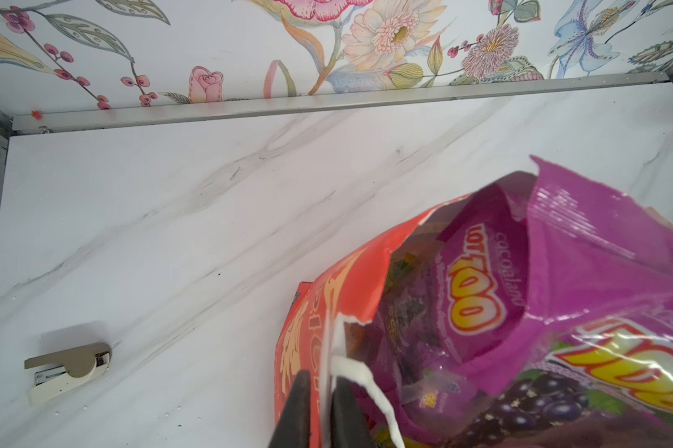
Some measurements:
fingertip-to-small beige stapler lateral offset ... left by 0.226 meters
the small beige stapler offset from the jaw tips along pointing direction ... 0.117 meters
